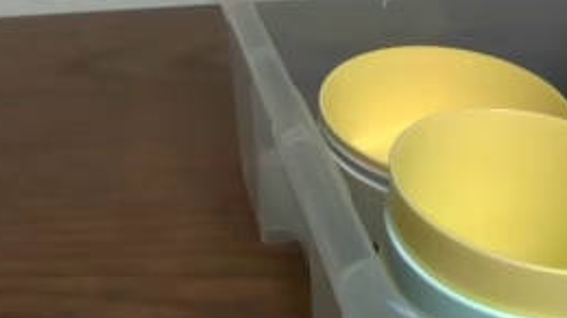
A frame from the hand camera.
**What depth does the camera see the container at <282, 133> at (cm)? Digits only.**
21

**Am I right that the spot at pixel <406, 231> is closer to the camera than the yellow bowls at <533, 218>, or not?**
yep

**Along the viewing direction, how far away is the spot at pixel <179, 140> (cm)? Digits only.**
44

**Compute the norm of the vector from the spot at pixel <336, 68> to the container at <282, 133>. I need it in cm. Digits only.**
17

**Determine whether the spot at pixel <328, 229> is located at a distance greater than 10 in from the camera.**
nope

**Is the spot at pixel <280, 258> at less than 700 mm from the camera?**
yep

